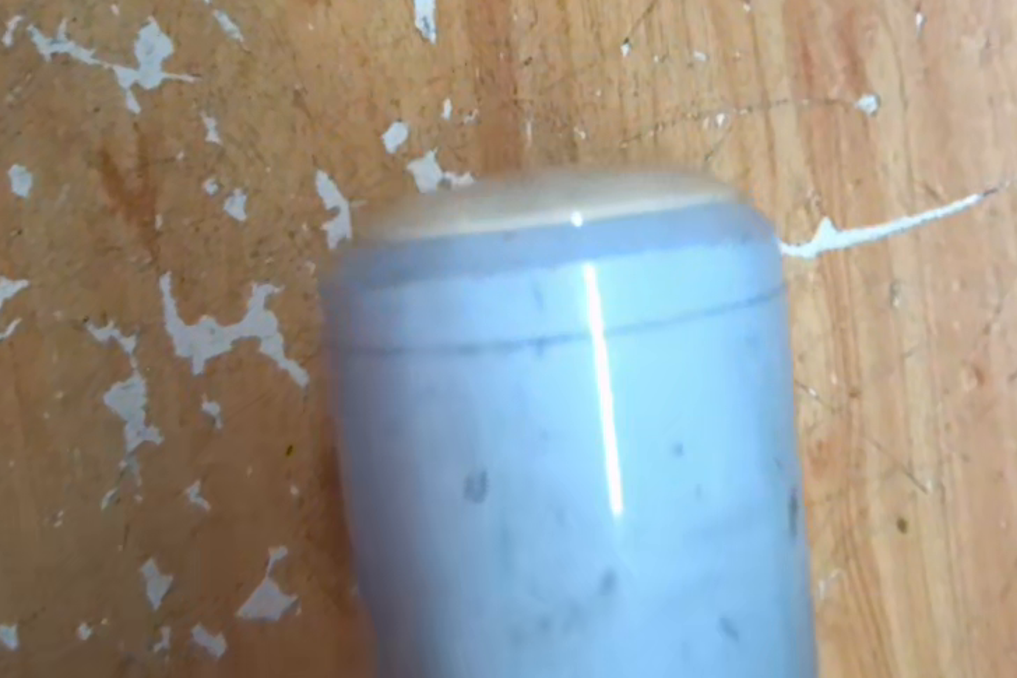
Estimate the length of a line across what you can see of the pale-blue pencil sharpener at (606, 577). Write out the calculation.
Actual size ≈ 4.9 cm
Edge pixels: (361, 598), (808, 561)
Apparent size = sqrt((808 - 361)^2 + (598 - 561)^2) = 449 px
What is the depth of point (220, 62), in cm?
18.5
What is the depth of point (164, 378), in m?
0.189
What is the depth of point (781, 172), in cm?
17.6
